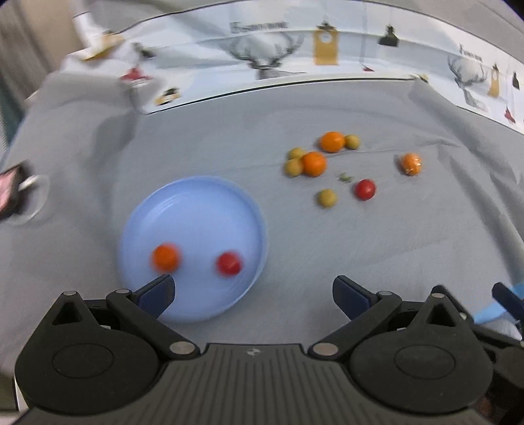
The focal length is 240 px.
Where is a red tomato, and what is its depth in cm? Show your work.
Position in the image: (364, 189)
Endpoints: (360, 180), (369, 199)
Size in pixels = √((369 − 360)² + (199 − 180)²) = 21 px
True size ≈ 3.0 cm
Depth = focal length × true size ÷ size in pixels = 240 × 3.0 ÷ 21 = 34.3 cm
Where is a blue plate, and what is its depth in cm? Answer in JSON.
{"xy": [206, 216], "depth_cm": 33.3}
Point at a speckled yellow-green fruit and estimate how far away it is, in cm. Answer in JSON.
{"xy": [326, 198], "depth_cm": 33.0}
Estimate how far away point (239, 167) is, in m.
0.378
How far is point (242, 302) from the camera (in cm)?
28.6
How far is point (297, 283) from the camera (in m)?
0.293
